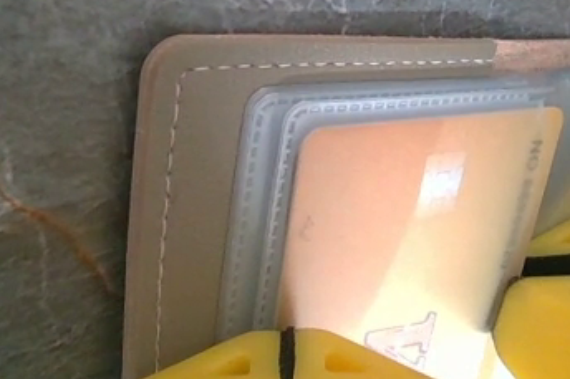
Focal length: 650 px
How far is the orange-yellow credit card from where the fingertips are (m)?
Answer: 0.030 m
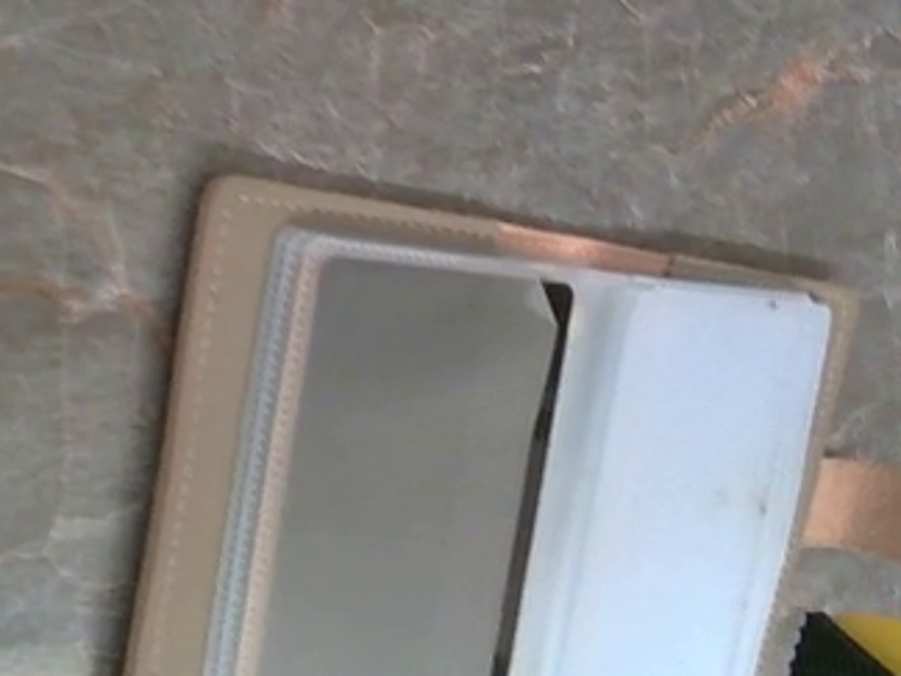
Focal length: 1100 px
How far is the grey bifold wallet from where the fingertips are (m)?
Answer: 0.113 m
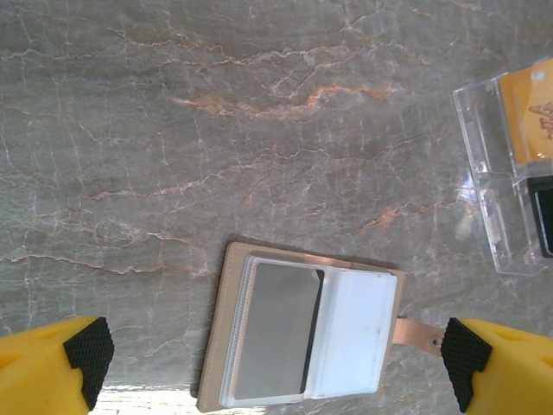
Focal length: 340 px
How far is the orange-yellow card from where the fingertips are (m)?
Answer: 0.332 m
